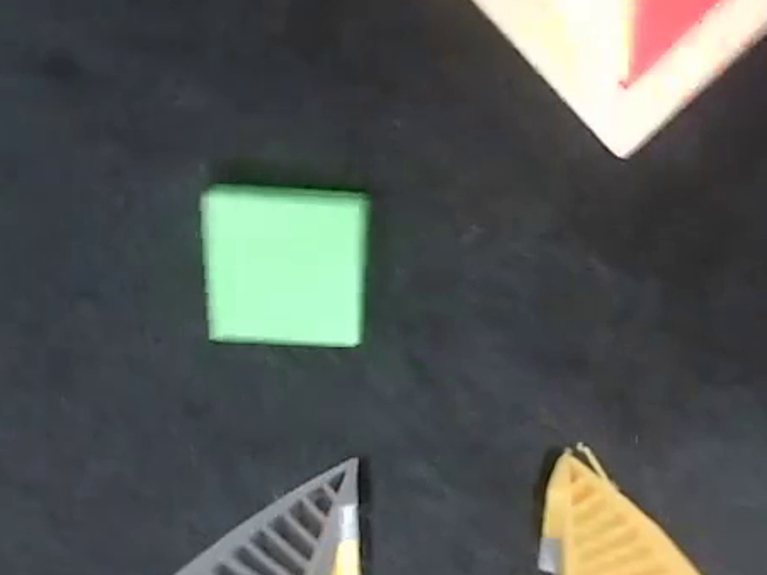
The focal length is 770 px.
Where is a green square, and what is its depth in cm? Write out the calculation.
Pixel: (286, 267)
Edge pixels: (203, 262), (364, 270)
Size in pixels = √((364 - 203)² + (270 - 262)²) = 161 px
Actual size ≈ 3.7 cm
Depth = focal length · actual size / size in pixels = 770 · 3.7 / 161 = 17.7 cm
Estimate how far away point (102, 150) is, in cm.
17.3
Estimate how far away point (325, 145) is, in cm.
17.3
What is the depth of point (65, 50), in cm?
16.4
